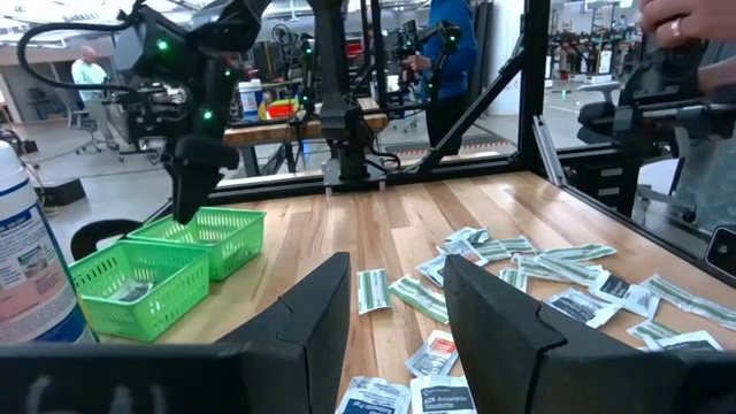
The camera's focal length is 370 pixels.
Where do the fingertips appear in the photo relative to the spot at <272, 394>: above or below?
Above.
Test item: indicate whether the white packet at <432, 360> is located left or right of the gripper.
Right.
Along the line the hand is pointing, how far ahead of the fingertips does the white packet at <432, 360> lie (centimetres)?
Roughly 16.1 cm.
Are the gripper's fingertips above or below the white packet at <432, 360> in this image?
Above.
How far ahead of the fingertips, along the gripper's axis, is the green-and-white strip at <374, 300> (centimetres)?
Roughly 25.5 cm.
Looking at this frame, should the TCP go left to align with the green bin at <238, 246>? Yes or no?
Yes.
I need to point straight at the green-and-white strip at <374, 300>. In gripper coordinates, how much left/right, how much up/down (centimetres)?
0.7 cm to the left, then 17.7 cm down.
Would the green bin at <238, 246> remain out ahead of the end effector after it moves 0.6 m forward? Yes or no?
No.
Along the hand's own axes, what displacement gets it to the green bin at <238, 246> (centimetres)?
18.6 cm to the left, then 15.7 cm down, then 35.0 cm forward.
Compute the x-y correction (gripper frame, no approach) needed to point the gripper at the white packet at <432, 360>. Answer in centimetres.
4.3 cm to the right, then 17.5 cm down.
